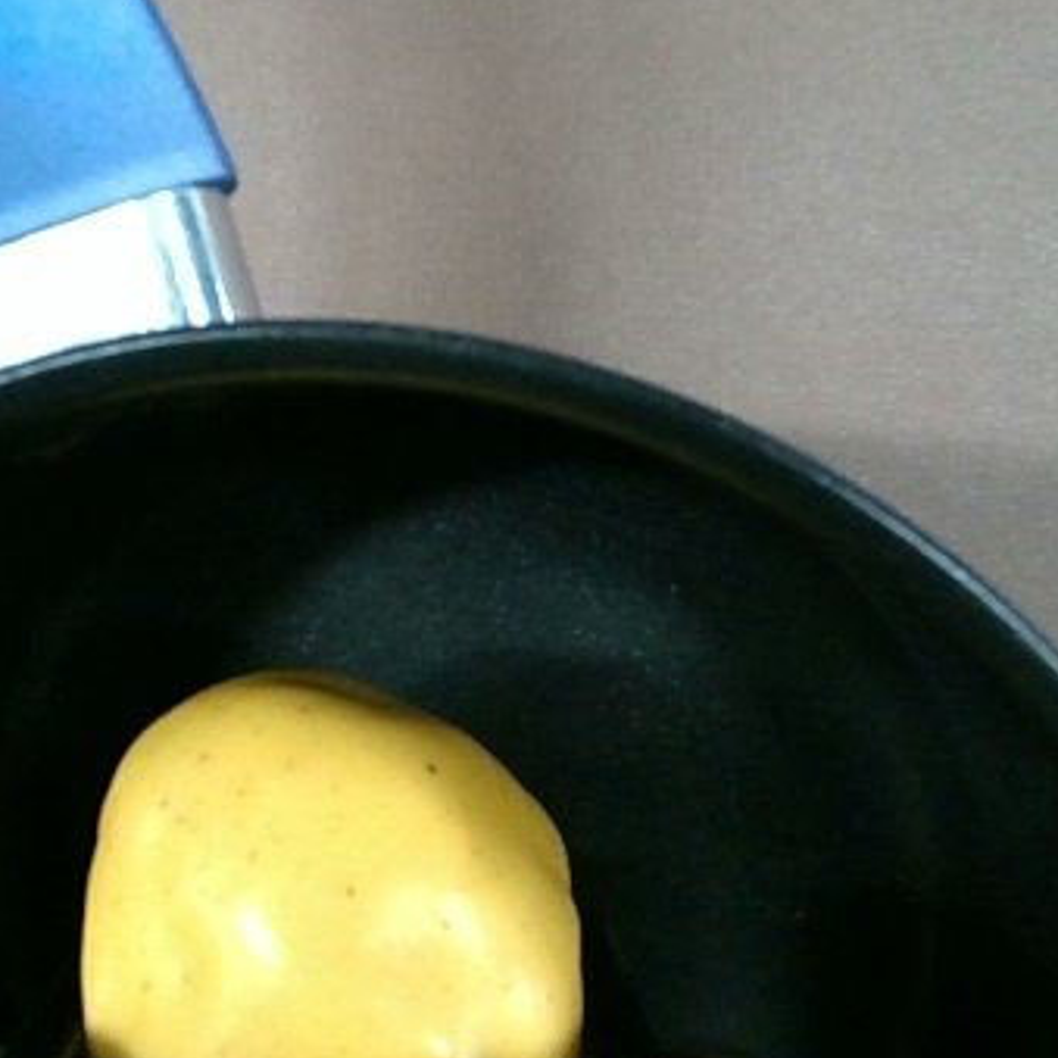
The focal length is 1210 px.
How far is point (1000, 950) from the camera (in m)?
0.144
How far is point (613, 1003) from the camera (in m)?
0.133
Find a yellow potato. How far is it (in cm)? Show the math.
Pixel: (335, 934)
Edge pixels: (82, 976), (578, 976)
Apparent span = 578 - 82 = 496 px
Real span ≈ 5.1 cm
Depth = focal length * real span / apparent span = 1210 * 5.1 / 496 = 12.4 cm
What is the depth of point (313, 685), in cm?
13.4
